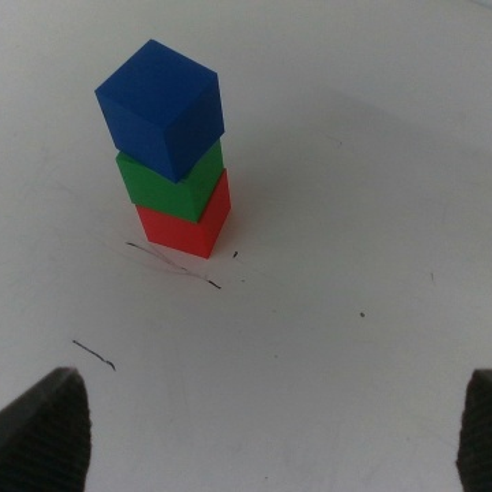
Straight-line range from the fingertips to the blue cube: 25.6 cm.
